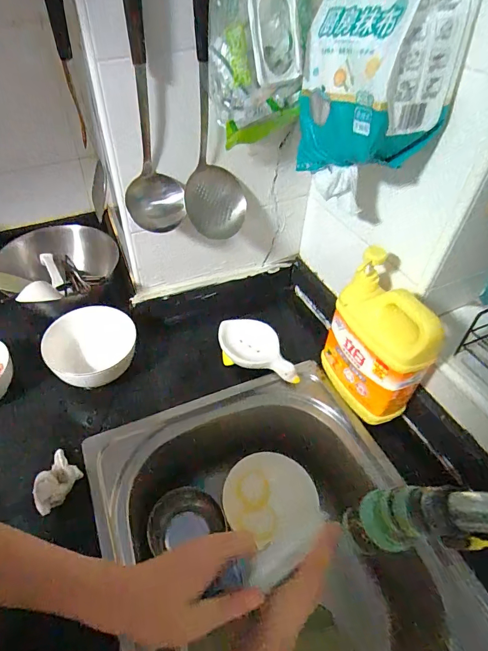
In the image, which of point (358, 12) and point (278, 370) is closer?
point (358, 12)

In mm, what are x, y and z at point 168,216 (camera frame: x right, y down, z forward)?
(-115, -165, 575)

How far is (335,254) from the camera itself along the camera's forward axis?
0.796 m

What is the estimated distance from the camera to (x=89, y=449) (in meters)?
0.566

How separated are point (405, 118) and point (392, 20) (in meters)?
0.088

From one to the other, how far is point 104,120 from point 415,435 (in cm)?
78.6

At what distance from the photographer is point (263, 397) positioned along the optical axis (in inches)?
26.13

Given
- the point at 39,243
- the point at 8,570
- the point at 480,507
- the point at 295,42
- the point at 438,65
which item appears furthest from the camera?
the point at 39,243

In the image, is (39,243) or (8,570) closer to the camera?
(8,570)

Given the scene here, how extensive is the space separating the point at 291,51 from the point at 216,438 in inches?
22.47

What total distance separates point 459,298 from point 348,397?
0.720ft

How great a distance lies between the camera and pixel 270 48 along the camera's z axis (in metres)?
0.467

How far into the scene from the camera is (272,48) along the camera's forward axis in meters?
0.468

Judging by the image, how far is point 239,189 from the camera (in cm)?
65.2

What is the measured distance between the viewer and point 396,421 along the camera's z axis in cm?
61.6

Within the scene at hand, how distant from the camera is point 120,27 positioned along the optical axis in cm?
38.6

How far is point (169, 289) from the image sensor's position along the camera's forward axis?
29.16 inches

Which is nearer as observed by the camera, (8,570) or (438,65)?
(8,570)

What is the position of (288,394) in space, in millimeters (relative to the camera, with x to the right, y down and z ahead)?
(71, 115, 666)

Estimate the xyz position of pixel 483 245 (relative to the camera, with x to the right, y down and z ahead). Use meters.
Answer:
(0.307, -0.105, 0.537)

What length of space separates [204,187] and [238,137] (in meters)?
0.099

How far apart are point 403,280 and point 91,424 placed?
54.5cm

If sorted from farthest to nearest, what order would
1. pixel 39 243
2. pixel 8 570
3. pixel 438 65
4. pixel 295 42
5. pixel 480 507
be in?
1. pixel 39 243
2. pixel 295 42
3. pixel 438 65
4. pixel 8 570
5. pixel 480 507
